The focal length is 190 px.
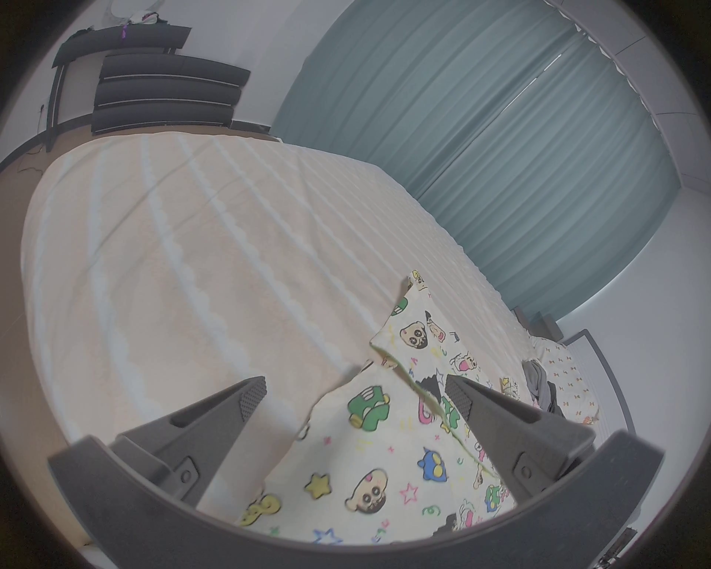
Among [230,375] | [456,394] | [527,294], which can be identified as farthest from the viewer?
[527,294]

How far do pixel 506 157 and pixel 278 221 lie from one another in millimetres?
1566

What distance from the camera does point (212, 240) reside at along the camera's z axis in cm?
17.7

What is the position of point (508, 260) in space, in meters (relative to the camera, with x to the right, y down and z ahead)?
(1.214, -0.187, 1.248)

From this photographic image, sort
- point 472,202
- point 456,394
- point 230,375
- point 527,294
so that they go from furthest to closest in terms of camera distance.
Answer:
point 527,294, point 472,202, point 230,375, point 456,394

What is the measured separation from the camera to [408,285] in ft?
1.10

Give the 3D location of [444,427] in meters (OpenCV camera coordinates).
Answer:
(0.120, 0.190, 0.203)

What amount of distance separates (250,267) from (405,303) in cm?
21.8

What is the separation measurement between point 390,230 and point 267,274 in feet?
1.25

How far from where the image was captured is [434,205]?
133.2cm

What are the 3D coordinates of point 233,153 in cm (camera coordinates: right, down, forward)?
(-24.3, -26.4, 30.2)

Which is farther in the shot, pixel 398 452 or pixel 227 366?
pixel 398 452

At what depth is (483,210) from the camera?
3.905ft

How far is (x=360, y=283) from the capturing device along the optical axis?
28.6 cm

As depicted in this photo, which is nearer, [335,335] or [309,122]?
[335,335]

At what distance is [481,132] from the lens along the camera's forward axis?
948mm

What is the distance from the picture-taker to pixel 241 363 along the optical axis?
0.434 ft

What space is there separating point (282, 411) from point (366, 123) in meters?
1.78

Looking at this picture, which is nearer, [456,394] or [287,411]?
[456,394]

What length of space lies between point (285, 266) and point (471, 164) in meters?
1.50

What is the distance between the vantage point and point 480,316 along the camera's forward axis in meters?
0.55

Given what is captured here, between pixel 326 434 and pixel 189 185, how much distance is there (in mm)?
335

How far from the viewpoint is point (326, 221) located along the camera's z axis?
1.113ft
